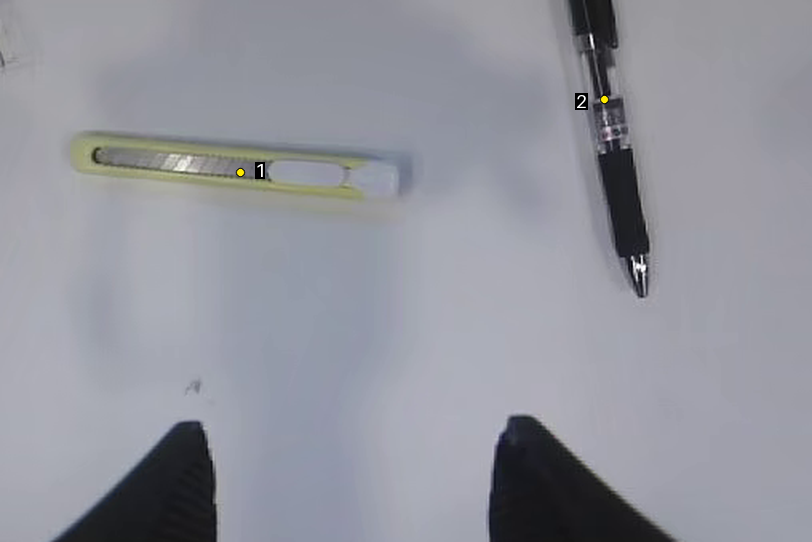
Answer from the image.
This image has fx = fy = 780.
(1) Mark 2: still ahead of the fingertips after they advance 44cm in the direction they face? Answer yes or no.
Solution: no
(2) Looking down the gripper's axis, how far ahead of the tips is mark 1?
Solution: 18.7cm
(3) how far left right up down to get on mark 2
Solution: 9.5cm to the right / 1.5cm up
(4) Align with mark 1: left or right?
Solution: left
